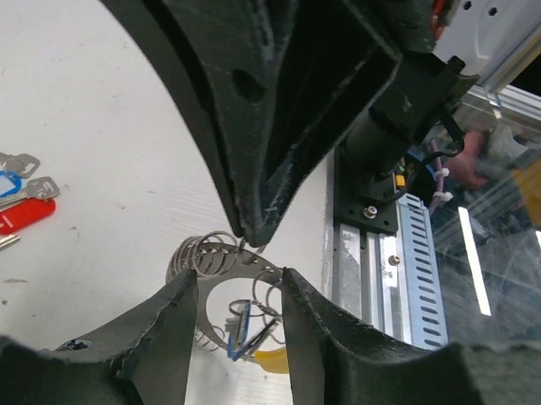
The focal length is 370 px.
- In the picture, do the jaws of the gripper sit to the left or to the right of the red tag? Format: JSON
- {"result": "right"}
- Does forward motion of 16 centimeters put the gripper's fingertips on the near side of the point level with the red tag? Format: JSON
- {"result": false}
